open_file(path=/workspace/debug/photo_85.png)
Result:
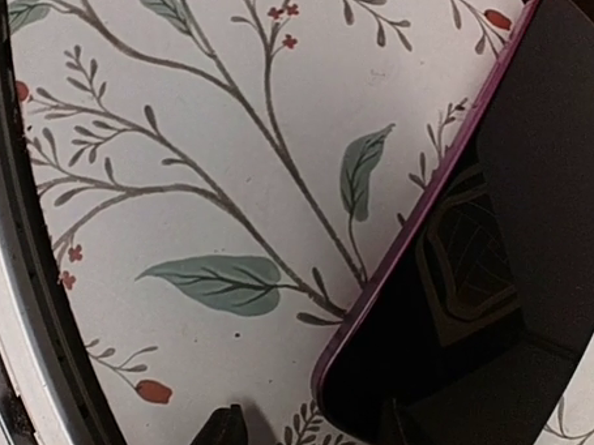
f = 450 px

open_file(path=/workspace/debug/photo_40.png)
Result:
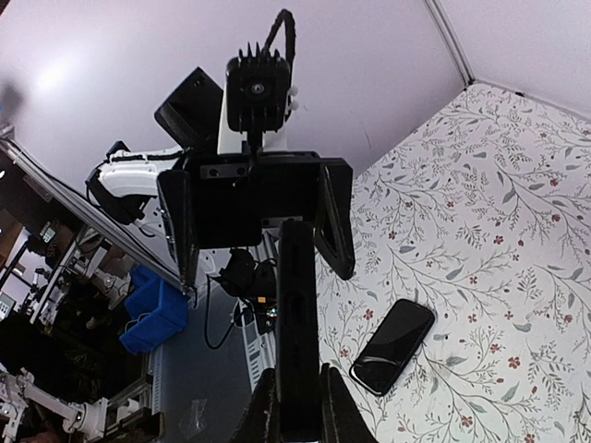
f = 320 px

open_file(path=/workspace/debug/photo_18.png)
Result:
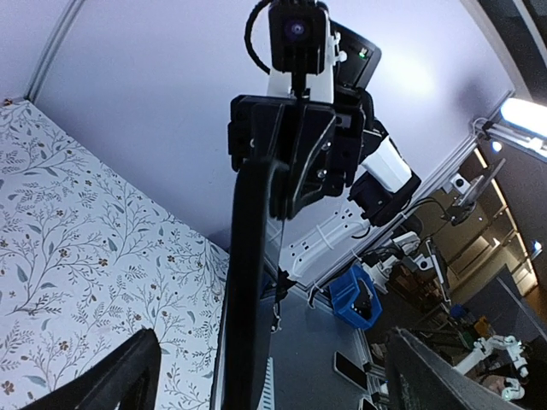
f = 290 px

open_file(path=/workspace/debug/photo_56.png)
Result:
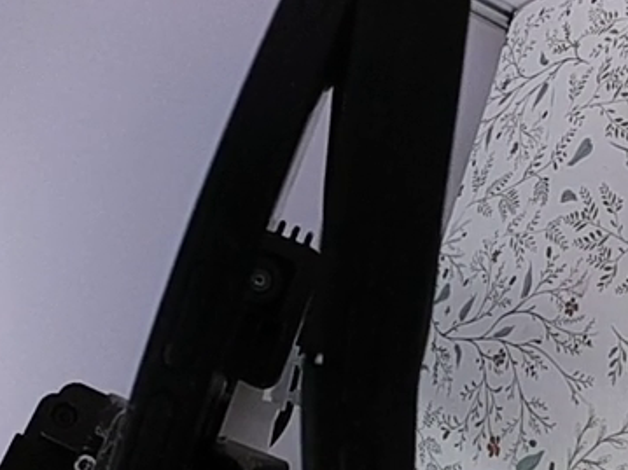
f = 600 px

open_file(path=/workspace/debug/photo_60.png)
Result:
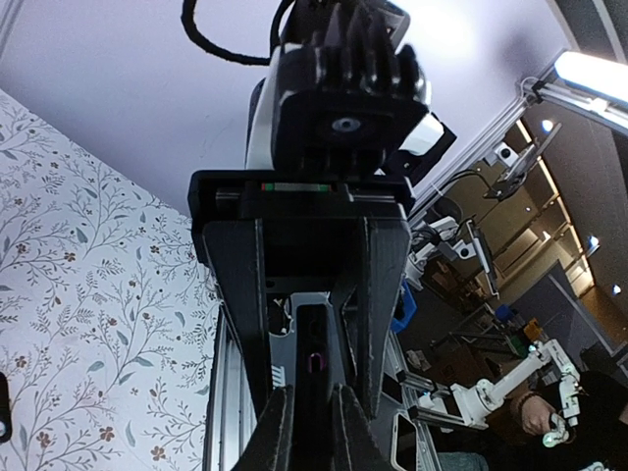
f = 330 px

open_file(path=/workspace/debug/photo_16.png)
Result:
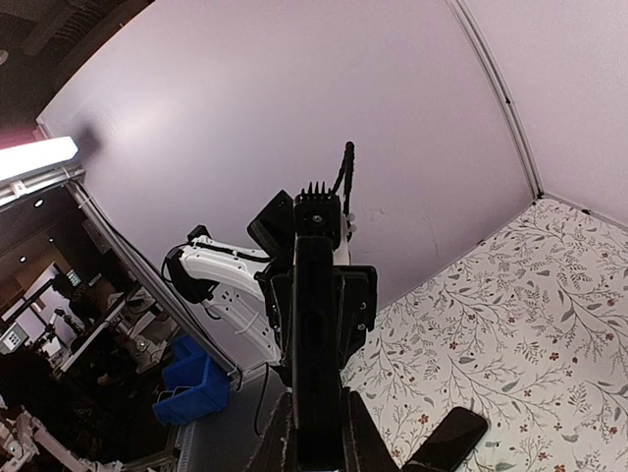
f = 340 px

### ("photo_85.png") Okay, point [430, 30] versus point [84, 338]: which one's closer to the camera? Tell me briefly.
Point [84, 338] is closest.

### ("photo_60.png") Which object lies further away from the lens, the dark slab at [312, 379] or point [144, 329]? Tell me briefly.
Point [144, 329], I'd say.

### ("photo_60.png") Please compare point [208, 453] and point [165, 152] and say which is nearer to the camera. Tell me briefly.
Going with point [208, 453].

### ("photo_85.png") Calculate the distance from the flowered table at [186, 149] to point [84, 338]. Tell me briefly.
Best guess: 2.1in.

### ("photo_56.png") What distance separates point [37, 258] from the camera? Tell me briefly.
Roughly 25.2in from the viewpoint.

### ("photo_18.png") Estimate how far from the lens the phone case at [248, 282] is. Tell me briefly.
Approximately 3.7in.

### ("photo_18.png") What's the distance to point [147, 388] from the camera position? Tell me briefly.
It's 3.1in away.

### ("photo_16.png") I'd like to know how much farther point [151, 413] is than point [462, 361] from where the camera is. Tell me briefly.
Close to 80.4in.

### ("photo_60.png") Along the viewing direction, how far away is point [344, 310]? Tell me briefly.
Looks like 6.3in.

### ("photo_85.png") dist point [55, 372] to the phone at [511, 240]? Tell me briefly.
Around 4.8in, point to point.

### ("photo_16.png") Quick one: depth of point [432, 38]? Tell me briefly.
26.5in, roughly.

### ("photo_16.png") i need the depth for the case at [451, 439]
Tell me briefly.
Looks like 16.9in.

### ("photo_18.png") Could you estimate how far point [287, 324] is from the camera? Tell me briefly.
That's 27.3in.

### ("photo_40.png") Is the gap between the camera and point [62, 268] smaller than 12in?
no

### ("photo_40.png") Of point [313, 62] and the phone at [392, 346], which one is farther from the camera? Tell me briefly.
Point [313, 62] is further.

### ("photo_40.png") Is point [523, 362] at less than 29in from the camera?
yes

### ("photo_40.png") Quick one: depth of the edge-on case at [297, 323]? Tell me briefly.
It's about 3.3in away.

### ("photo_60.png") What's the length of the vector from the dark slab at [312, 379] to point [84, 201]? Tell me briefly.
Estimated: 21.7in.

